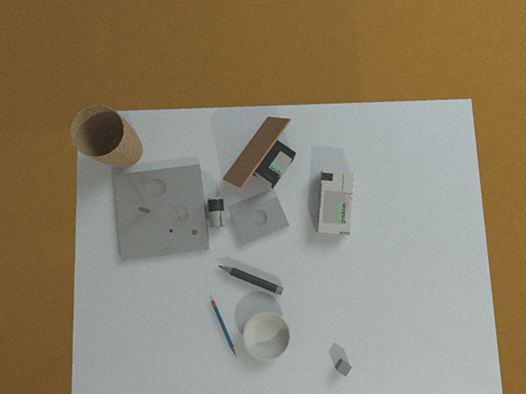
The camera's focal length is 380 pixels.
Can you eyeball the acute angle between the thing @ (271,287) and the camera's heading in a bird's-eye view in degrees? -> 68
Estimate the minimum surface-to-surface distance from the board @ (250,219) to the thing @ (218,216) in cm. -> 1.3
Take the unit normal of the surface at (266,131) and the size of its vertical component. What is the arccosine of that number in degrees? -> 55
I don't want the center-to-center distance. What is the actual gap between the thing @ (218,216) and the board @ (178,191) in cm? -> 0.9
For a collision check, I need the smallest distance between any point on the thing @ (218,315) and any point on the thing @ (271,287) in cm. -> 6.1
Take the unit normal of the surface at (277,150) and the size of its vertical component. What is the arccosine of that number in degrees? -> 0
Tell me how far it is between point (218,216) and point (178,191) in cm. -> 10.5
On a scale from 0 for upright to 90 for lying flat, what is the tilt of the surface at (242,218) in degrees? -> 90
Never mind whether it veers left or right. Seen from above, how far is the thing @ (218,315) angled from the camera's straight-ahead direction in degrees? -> 24
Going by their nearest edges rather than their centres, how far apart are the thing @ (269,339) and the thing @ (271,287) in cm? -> 3.7
